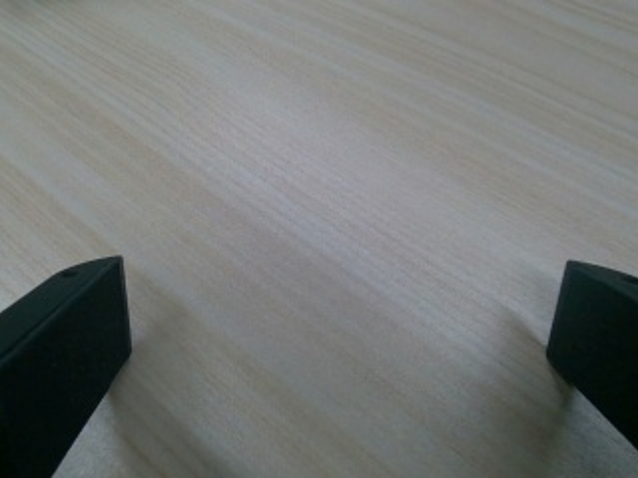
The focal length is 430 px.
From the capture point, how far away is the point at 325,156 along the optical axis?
120 mm

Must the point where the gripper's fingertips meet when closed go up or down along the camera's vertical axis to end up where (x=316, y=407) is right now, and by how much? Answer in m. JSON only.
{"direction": "down", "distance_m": 0.029}

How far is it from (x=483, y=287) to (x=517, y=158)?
0.136ft

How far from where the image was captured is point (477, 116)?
130 mm

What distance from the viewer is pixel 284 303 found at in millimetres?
101

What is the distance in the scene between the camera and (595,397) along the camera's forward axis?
0.076 meters

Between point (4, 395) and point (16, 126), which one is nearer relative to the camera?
point (4, 395)

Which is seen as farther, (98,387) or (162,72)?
(162,72)

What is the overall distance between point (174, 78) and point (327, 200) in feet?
0.210

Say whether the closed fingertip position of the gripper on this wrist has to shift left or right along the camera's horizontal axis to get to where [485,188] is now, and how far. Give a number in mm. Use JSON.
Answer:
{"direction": "right", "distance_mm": 42}

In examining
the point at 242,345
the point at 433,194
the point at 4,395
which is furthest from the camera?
the point at 433,194

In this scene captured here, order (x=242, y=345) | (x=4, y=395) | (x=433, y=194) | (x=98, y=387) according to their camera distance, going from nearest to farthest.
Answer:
1. (x=4, y=395)
2. (x=98, y=387)
3. (x=242, y=345)
4. (x=433, y=194)

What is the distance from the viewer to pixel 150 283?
0.333 feet

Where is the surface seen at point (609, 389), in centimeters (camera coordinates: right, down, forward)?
(4.7, 2.5, 7.3)

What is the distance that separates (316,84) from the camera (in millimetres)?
133

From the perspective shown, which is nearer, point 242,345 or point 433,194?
point 242,345

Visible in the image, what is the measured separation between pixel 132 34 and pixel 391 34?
0.086 metres

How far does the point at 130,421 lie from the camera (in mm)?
88

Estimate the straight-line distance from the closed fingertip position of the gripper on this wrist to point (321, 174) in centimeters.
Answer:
2.5

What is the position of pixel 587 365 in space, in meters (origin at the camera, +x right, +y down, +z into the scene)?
(0.046, 0.022, 0.077)

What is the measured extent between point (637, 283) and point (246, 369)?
74 mm

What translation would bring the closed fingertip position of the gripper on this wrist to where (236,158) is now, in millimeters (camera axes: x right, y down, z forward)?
(-25, -29, 6)

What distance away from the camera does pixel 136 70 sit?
133 millimetres

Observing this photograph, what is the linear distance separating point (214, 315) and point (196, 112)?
0.063 meters

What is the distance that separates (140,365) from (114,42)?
107 mm

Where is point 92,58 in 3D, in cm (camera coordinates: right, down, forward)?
(-7.3, -5.8, 13.4)

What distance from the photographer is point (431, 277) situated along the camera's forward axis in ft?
0.347
